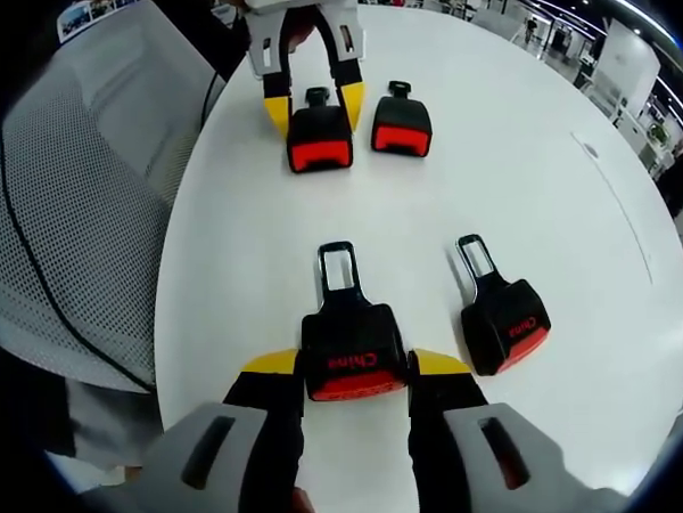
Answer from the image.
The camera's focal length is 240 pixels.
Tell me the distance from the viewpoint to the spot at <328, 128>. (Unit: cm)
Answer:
About 16.9 centimetres from the camera.
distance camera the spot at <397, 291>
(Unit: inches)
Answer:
5.7 inches.
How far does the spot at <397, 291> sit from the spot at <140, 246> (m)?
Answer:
It's about 0.210 metres.
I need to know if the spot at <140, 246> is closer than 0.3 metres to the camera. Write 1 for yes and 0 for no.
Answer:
1
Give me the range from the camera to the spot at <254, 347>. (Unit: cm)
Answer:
Its depth is about 13.1 centimetres.
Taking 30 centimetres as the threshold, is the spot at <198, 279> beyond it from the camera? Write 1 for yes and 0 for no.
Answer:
0
